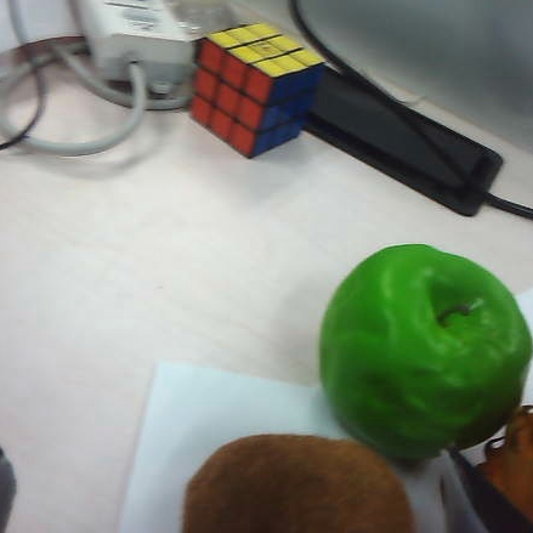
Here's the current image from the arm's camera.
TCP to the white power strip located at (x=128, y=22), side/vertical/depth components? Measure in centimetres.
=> 9.1 cm left, 1.6 cm up, 30.4 cm forward
